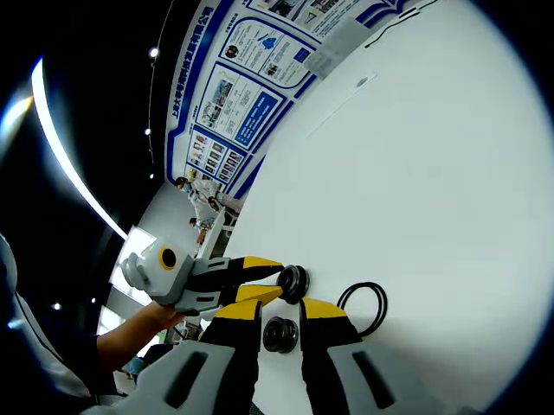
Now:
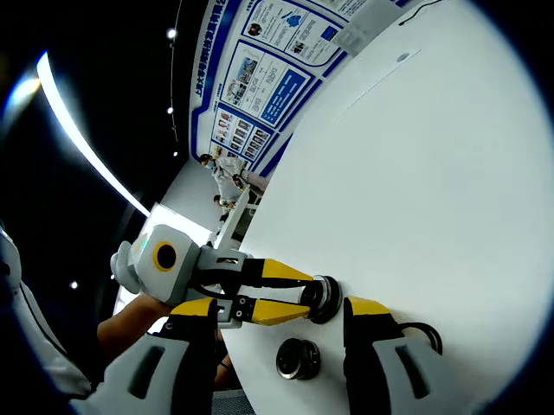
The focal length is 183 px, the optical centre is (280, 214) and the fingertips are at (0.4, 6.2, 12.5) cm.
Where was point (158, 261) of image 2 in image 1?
[163, 260]
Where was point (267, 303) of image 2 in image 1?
[248, 287]
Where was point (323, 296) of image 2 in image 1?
[293, 281]
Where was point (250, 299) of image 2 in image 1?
[234, 287]
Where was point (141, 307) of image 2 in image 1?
[143, 317]
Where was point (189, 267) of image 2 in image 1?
[186, 271]
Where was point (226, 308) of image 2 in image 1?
[215, 297]
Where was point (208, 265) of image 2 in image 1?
[201, 271]
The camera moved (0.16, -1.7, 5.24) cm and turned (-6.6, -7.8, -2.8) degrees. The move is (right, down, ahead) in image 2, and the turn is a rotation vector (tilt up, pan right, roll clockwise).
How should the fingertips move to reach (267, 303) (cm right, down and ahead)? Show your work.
Same point in image 1: (248, 287)
Lens distortion: too large to triangulate
Depth by eye ≈ 14.0 cm
Right of the camera ≈ -1.1 cm
Down from the camera ≈ 7.5 cm
Offset = (right, down, depth) - fingertips = (-1.1, 7.5, 14.0) - (0.4, 6.2, 12.5) = (-1.5, 1.3, 1.5) cm
Would the fingertips close on that exact spot? maybe
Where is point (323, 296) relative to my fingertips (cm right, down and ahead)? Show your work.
Same point in image 1: (293, 281)
Lens distortion: too large to triangulate
Depth by eye ≈ 13.5 cm
Right of the camera ≈ 3.5 cm
Down from the camera ≈ 6.6 cm
Offset = (right, down, depth) - fingertips = (3.5, 6.6, 13.5) - (0.4, 6.2, 12.5) = (3.1, 0.4, 1.0) cm
Would the fingertips close on that exact spot? maybe
